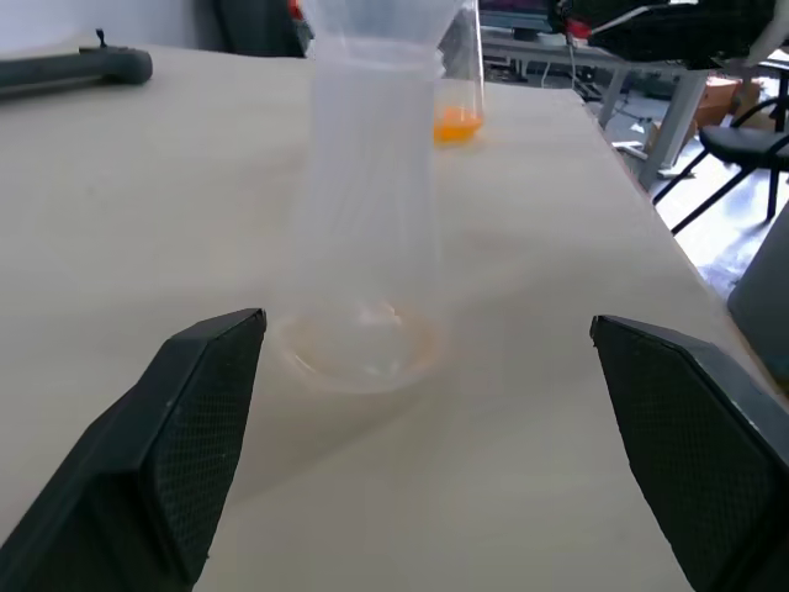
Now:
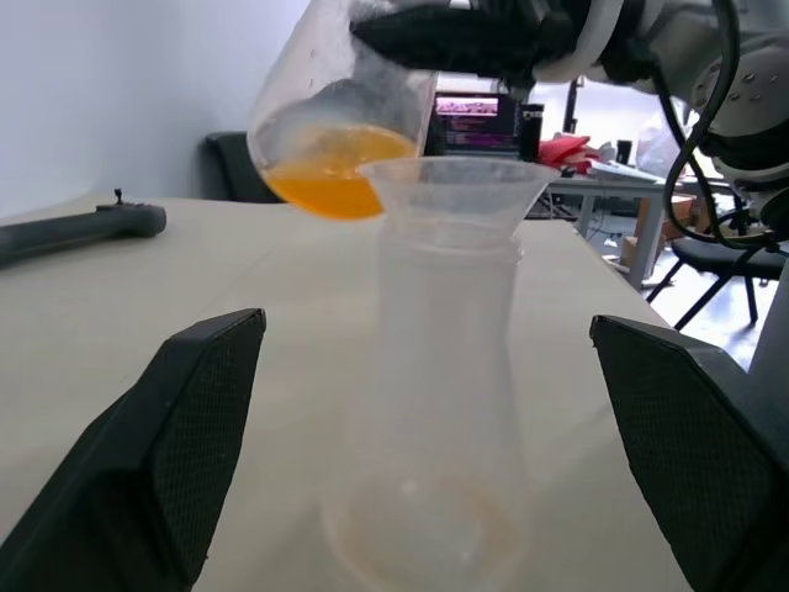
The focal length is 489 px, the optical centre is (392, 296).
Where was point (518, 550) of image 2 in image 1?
[442, 373]
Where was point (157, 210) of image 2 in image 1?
[142, 55]
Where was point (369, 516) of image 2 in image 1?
[313, 338]
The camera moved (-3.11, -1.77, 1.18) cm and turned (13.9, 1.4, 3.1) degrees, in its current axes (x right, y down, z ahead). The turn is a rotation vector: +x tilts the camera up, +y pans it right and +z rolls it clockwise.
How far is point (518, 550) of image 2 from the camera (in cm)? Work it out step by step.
Match in image 1: (442, 373)
Lens distortion: small
Corrected for the turn = (442, 373) rotated by (-13.9, -1.4, -3.1) degrees = (441, 499)
Parallax in x = 441 − 518 = -77 px
Pixels from centre = 441 − 392 = 49 px
Depth = (focal length × move right − pixels from centre × move ahead) ÷ parallax = (489 × (-3.11) − 49 × 1.18) ÷ (-77) = (-1520.79 − 57.82) ÷ (-77) = -1578.61 ÷ (-77) = 20.5 cm
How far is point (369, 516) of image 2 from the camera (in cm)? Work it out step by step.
Match in image 1: (313, 338)
Lens distortion: small
Corrected for the turn = (313, 338) rotated by (-13.9, -1.4, -3.1) degrees = (302, 468)
Parallax in x = 302 − 369 = -67 px
Pixels from centre = 302 − 392 = -90 px
Depth = (focal length × move right − pixels from centre × move ahead) ÷ parallax = (489 × (-3.11) − (-90) × 1.18) ÷ (-67) = (-1520.79 − (-106.2)) ÷ (-67) = -1414.59 ÷ (-67) = 21.1 cm
